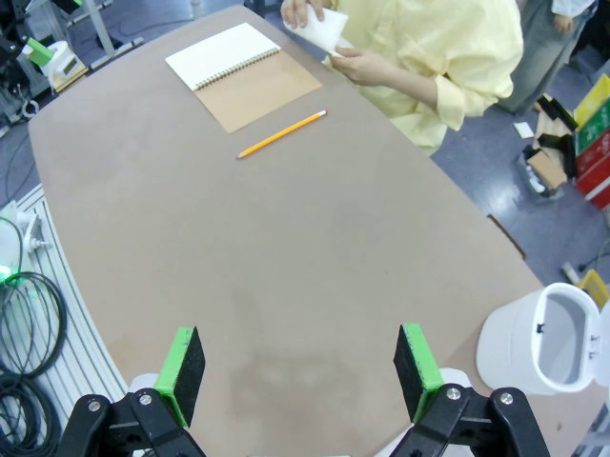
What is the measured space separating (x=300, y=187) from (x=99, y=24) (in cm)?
196.2

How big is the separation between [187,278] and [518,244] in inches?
64.16

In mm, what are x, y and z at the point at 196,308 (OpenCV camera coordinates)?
(-146, 98, 448)

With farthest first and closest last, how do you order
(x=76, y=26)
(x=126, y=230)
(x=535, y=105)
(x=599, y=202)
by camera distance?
(x=76, y=26) → (x=535, y=105) → (x=599, y=202) → (x=126, y=230)

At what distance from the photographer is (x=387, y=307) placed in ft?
1.52

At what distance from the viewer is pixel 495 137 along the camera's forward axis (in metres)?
1.78

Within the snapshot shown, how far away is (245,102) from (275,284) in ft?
1.12

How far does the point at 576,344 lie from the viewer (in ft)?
1.17

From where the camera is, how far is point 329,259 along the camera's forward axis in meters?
0.48

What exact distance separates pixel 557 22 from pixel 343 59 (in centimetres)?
130.0

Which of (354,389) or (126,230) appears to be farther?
(126,230)

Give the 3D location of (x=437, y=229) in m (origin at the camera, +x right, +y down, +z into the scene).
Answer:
(0.207, -0.011, 0.513)

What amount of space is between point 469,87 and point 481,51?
9.2cm

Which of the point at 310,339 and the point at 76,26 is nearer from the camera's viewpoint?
the point at 310,339

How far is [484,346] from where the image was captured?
0.42 m

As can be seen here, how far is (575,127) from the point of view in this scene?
1848 mm

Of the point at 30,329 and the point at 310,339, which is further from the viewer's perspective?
the point at 30,329

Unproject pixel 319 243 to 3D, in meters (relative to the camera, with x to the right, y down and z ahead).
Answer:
(0.021, 0.009, 0.494)

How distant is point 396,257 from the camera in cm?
49.1

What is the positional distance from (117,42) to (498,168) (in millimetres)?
2610

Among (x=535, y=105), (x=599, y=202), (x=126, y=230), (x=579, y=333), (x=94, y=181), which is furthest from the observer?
(x=535, y=105)

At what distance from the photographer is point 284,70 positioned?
2.067 ft

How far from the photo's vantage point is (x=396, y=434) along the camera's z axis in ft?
1.29
